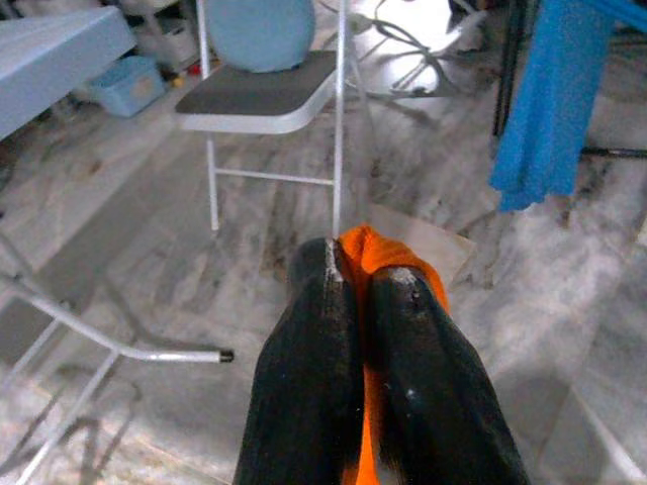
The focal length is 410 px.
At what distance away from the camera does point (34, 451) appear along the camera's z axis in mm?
868

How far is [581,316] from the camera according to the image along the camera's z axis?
856 mm

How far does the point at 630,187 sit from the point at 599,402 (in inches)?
23.88

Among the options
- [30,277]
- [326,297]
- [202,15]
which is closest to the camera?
[326,297]

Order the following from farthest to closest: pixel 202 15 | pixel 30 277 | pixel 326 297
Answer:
pixel 202 15 → pixel 30 277 → pixel 326 297

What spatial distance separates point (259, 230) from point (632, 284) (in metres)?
0.909

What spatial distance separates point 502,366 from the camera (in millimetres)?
816

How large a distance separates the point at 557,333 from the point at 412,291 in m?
0.910

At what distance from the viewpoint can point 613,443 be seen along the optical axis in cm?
70.1

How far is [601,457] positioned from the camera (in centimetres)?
69.1

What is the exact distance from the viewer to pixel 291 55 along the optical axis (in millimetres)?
953

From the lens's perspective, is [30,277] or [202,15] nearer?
[30,277]

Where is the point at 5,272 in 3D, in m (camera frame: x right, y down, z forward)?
(-0.578, 0.053, 0.737)

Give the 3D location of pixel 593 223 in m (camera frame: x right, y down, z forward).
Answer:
(0.651, -0.046, 1.004)

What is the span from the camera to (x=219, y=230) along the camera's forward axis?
121.0 cm

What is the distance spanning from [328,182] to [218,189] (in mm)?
474

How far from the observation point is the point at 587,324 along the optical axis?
0.843 metres

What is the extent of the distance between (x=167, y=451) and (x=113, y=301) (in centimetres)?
46.2

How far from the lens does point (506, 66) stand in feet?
3.622

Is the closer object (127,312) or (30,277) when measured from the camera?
(30,277)

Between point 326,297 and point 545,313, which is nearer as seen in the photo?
point 326,297

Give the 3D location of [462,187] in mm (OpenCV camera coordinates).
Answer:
(380, -155, 1161)

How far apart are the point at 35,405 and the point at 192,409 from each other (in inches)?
15.42
